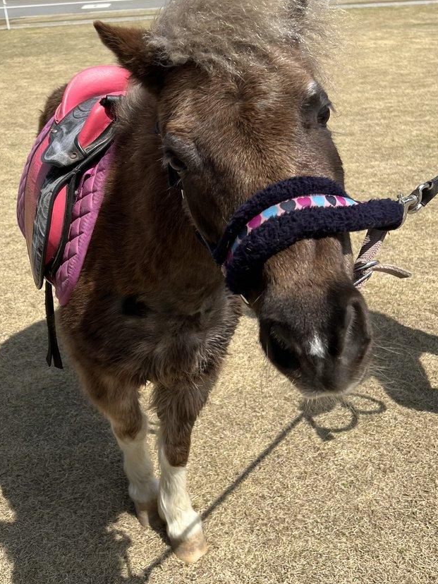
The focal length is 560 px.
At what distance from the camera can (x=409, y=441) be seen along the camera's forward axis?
118 inches

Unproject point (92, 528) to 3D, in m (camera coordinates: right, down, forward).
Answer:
(-0.59, 1.09, 2.63)

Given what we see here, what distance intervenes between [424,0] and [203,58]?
66.9ft

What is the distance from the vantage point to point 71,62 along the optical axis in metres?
11.8

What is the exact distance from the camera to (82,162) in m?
2.13

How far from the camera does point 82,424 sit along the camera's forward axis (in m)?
3.19

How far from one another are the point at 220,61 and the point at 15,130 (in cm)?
731

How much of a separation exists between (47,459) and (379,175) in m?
4.36

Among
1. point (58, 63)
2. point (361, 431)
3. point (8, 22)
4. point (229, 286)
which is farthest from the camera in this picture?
point (8, 22)

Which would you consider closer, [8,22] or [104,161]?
[104,161]

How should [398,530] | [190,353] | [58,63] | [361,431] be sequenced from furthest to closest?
[58,63]
[361,431]
[398,530]
[190,353]

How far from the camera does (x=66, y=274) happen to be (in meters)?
2.05

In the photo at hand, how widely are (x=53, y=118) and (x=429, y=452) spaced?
2.56 m

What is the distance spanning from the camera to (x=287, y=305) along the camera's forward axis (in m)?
1.20

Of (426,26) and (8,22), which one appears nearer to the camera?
(426,26)

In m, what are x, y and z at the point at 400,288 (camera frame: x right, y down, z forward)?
(1.35, -0.03, 4.24)

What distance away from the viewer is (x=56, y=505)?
2.73 m

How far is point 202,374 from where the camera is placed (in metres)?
2.24

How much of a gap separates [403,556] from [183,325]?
1408 millimetres

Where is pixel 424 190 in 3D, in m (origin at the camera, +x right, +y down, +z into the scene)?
(0.79, -0.39, 2.18)

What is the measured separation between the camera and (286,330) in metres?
1.22

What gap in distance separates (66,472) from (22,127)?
639cm
